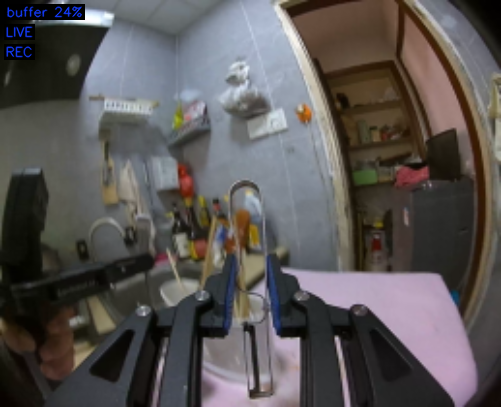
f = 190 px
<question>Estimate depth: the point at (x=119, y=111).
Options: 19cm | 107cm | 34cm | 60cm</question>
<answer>60cm</answer>
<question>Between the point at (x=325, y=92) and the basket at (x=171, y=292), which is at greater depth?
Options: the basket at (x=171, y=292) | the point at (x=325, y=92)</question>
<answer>the point at (x=325, y=92)</answer>
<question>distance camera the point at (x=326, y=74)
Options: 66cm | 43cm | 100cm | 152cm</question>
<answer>152cm</answer>
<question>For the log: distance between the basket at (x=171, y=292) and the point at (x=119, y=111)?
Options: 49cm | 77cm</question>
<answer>77cm</answer>
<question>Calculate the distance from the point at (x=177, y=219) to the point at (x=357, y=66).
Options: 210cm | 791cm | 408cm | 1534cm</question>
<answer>210cm</answer>
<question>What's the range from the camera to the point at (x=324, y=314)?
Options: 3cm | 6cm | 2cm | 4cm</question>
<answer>6cm</answer>
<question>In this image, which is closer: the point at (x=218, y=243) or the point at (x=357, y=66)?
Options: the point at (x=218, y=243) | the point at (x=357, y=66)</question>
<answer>the point at (x=218, y=243)</answer>
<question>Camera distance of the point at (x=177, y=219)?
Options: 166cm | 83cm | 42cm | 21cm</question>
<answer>83cm</answer>
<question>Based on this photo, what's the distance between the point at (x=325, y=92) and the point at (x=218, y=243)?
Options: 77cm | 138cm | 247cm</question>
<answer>77cm</answer>
